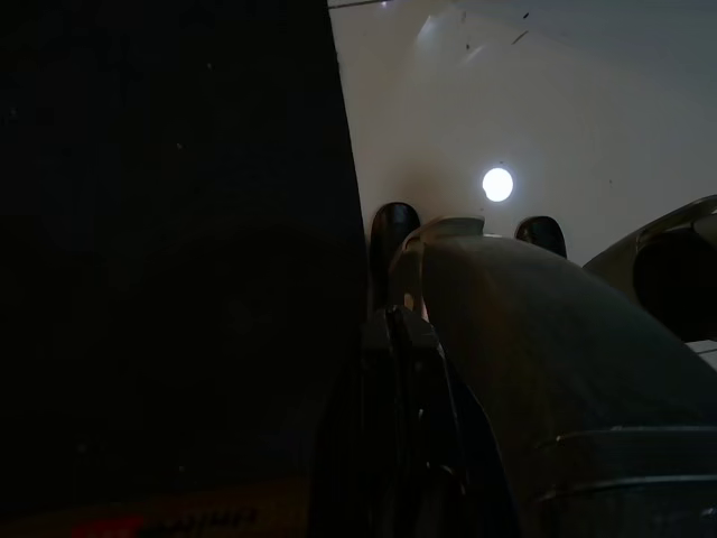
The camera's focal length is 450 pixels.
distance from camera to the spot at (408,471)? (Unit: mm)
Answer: 69 mm
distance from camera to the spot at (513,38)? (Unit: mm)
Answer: 622 mm
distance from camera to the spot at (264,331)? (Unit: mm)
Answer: 609 mm
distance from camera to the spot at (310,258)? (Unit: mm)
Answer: 605 mm
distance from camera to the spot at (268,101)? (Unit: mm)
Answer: 584 mm
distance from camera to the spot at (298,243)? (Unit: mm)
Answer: 602 mm
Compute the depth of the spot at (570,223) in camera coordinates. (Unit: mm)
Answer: 665 mm
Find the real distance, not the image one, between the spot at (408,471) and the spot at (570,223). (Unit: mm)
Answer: 678 mm
